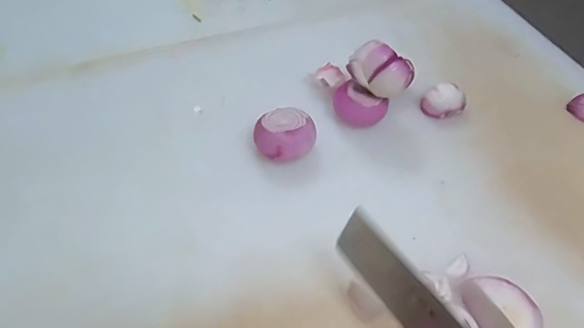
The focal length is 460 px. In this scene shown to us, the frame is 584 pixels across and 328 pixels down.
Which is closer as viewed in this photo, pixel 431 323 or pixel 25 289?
pixel 431 323

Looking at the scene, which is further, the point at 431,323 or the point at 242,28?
the point at 242,28

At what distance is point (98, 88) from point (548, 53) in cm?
78.2

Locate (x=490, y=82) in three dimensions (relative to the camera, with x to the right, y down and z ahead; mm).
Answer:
(346, -141, 802)

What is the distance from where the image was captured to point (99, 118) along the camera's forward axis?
27.21 inches

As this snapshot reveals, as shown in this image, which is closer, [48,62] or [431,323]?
[431,323]

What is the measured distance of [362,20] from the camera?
0.911m

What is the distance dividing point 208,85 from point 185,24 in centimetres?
16.8

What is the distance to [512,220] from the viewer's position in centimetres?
62.7

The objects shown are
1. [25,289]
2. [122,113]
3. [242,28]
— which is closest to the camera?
[25,289]

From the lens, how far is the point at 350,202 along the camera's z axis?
2.133 ft

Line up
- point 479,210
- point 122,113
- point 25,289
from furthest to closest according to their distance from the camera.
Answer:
point 122,113 → point 479,210 → point 25,289

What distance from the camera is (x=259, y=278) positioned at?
57.2 centimetres

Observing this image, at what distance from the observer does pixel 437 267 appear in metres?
0.581

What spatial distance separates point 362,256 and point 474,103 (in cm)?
41.2

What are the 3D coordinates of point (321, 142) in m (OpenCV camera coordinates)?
(0.045, -0.032, 0.698)

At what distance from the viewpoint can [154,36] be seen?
0.818m

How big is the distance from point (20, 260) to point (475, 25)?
2.853 ft

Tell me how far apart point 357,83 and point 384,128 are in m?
0.083

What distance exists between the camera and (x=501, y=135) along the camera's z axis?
2.337 ft

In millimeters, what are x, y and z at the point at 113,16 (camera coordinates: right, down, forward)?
(-335, -277, 859)

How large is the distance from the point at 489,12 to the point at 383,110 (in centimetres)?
39.7

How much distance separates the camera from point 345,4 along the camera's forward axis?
950 millimetres
